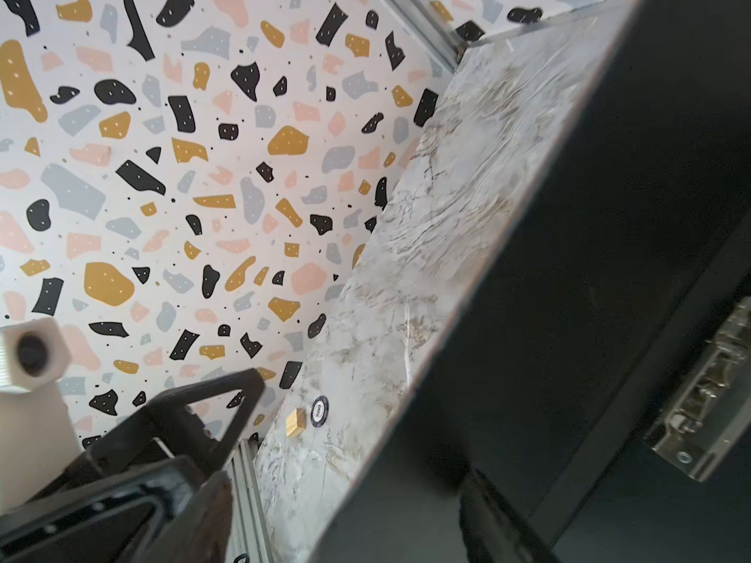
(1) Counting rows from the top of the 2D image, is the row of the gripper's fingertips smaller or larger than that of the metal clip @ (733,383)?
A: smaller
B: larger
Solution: B
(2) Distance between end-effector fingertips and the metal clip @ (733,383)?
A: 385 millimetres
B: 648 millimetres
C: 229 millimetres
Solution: C
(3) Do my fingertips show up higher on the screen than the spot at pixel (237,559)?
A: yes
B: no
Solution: A
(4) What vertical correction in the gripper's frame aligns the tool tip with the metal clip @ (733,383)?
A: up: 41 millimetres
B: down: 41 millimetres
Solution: B
